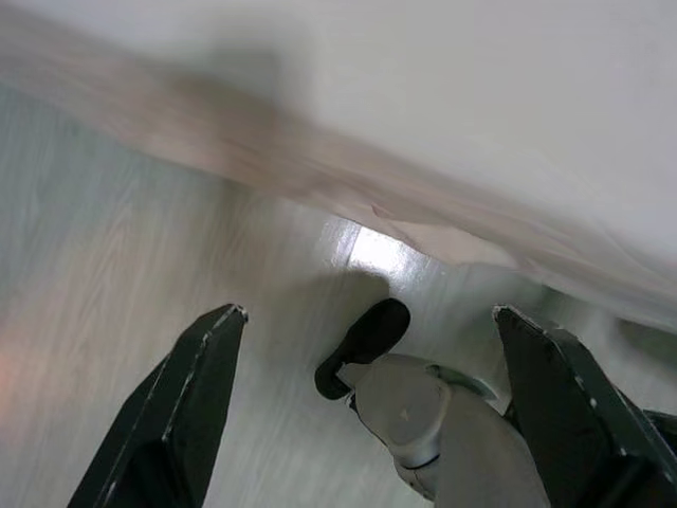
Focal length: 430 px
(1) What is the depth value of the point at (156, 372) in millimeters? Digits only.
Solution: 79
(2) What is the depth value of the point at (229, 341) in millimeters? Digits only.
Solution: 99
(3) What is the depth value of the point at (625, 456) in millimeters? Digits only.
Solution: 65
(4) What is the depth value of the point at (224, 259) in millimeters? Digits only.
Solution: 661
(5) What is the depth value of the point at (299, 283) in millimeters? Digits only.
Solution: 656
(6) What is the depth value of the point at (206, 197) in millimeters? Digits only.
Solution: 658
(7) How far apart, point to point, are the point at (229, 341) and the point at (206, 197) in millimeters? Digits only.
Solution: 595
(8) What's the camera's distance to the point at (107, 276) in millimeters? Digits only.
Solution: 675
